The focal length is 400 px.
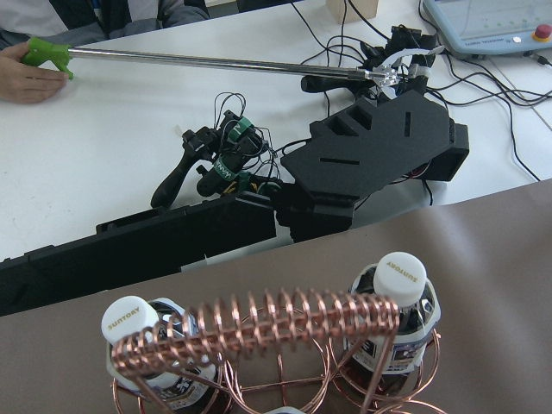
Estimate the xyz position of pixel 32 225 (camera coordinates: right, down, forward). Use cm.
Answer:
(-40.3, 2.7, 66.1)

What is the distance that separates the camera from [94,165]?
726 millimetres

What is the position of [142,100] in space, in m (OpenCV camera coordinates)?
(-0.271, -0.221, 0.813)

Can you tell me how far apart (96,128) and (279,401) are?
0.622 metres

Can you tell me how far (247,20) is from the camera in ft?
3.093

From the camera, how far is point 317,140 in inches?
22.14

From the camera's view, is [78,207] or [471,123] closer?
[78,207]

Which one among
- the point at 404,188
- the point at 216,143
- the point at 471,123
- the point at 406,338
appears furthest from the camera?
the point at 471,123

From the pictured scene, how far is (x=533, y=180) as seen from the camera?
65.9cm

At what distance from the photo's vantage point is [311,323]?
0.124m

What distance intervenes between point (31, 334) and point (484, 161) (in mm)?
711

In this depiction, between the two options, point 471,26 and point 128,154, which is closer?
point 128,154

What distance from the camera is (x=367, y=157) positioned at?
536mm

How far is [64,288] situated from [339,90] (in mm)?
591

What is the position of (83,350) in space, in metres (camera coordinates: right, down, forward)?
(-0.213, 0.156, 0.442)

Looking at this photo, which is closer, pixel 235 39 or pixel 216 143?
pixel 216 143

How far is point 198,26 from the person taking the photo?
0.942 meters

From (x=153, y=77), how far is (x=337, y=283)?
62.4 cm

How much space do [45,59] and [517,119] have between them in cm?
91.1

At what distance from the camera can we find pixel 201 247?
54.1 cm

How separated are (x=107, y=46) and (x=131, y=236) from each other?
64.8 cm

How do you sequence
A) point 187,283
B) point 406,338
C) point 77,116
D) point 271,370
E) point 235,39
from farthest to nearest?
point 235,39 > point 77,116 > point 187,283 > point 271,370 > point 406,338

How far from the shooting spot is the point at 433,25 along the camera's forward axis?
888 mm
